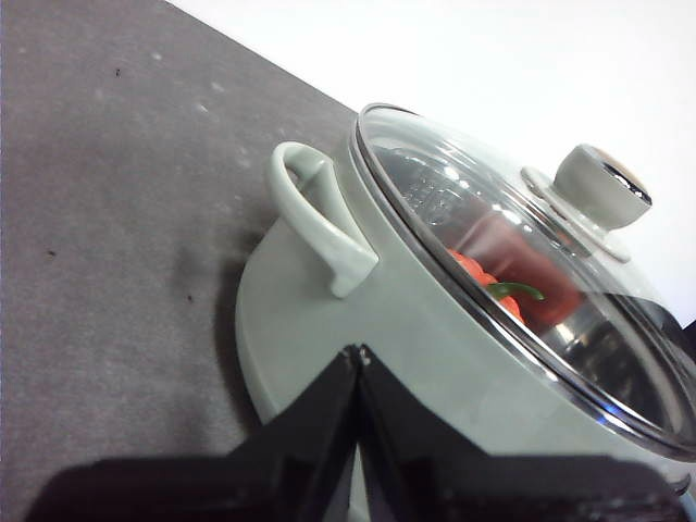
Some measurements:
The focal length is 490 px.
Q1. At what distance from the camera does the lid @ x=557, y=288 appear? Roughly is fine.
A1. 31 centimeters.

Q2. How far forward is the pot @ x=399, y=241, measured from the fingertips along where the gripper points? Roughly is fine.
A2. 6 centimeters.

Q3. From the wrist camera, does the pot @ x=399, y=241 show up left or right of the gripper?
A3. Right.

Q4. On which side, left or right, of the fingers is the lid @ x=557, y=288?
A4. Right.

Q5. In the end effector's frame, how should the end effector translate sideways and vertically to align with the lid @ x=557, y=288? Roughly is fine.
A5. Right 12 centimeters, then down 5 centimeters.

